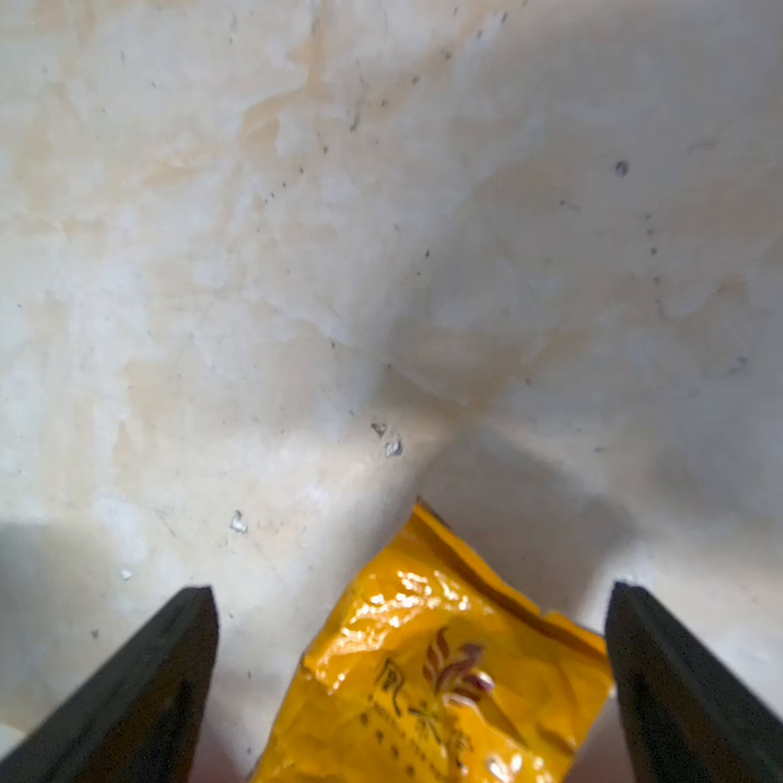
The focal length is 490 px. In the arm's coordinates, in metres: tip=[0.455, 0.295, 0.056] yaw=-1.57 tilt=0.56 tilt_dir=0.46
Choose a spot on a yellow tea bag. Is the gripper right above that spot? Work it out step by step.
Yellow tea bag: pixel (441, 674)
Going straight down, the gripper lands at: (405, 584)
Error right in the picture ≈ 0.009 m
Error up in the picture ≈ -0.014 m
Picture right, in the arm's axes = (cos(yaw), sin(yaw)) = (cos(-1.57), sin(-1.57)) = (0.001, -1.000)
Picture up, in the arm's axes = (-sin(yaw), cos(yaw)) = (1.000, 0.001)
Move = error right * picture right + error up * picture up = 0.009 * (0.001, -1.000) + (-0.014) * (1.000, 0.001) = (-0.014, -0.009) m
Goal = tip + move = (0.455, 0.295) + (-0.014, -0.009) = (0.441, 0.286) m
Distance to move = sqrt((-0.014)^2 + (-0.009)^2) = 0.017 m
Lined up (within 0.02 m)? 0.017 < 0.02, so yes
